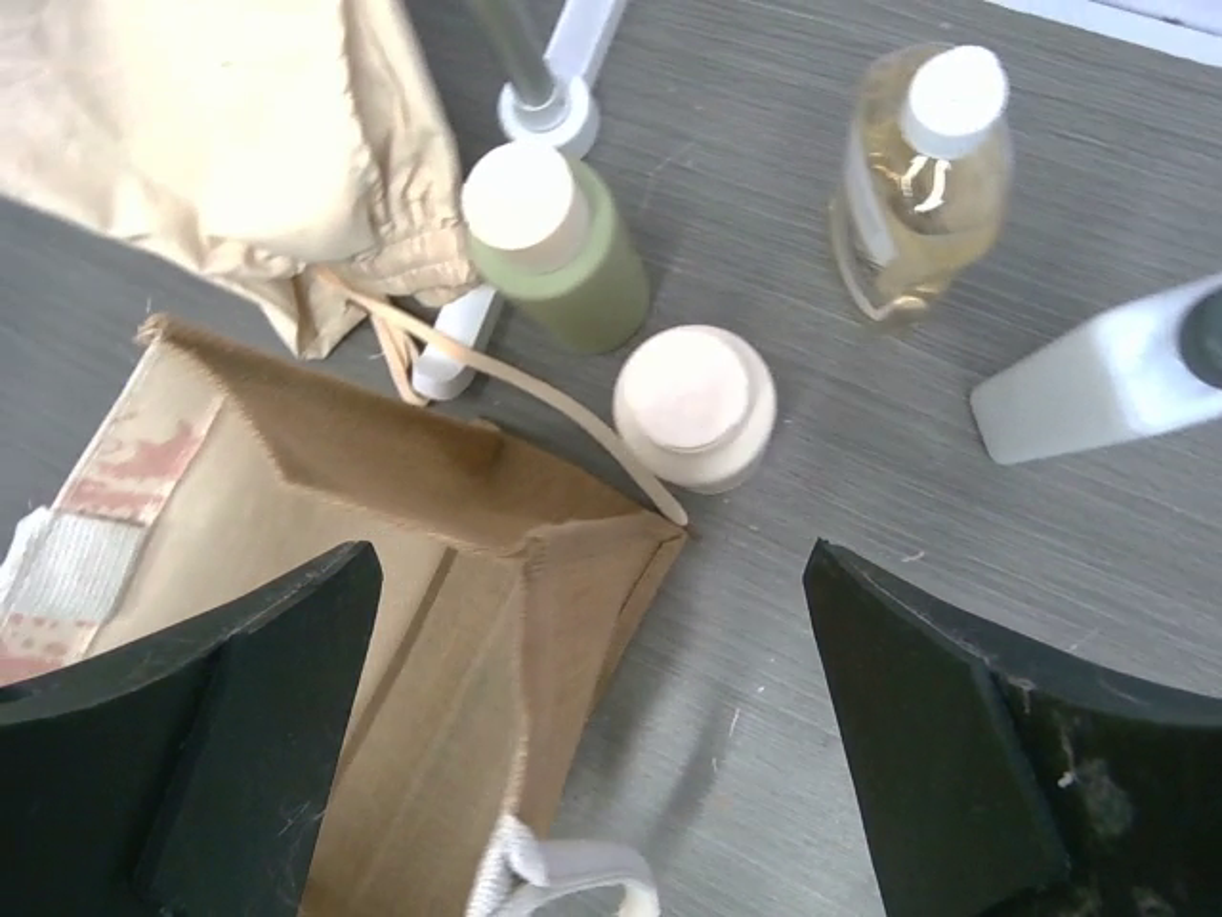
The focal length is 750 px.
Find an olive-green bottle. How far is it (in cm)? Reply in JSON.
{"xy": [548, 234], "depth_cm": 30.0}
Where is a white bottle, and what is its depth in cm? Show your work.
Location: (1135, 373)
Opposite edges: (1090, 322), (1127, 440)
Apparent size = √((1127 - 1090)² + (440 - 322)²) = 124 px
Physical size ≈ 4.4 cm
Distance from the camera = focal length · physical size / apparent size = 750 · 4.4 / 124 = 26.6 cm
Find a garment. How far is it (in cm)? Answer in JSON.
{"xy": [256, 142], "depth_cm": 37.5}
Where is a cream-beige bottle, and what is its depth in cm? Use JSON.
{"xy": [919, 209], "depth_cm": 28.3}
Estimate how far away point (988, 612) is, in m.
0.403
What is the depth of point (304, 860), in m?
0.116
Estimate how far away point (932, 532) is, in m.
0.411
